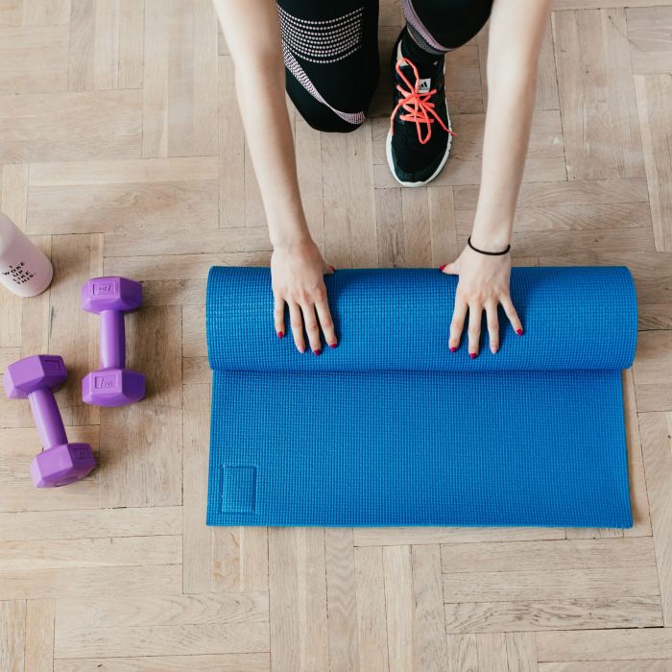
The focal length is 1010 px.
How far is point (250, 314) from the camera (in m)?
1.383
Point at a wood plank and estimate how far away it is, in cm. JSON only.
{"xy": [553, 614], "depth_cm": 144.1}
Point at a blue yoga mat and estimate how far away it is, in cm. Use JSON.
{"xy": [420, 405], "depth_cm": 146.4}
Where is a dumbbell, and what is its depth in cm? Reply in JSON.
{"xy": [48, 420], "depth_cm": 145.9}
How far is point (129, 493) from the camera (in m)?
1.487
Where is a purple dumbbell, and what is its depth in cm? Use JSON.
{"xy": [112, 342], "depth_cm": 148.2}
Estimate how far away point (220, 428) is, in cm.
147.4
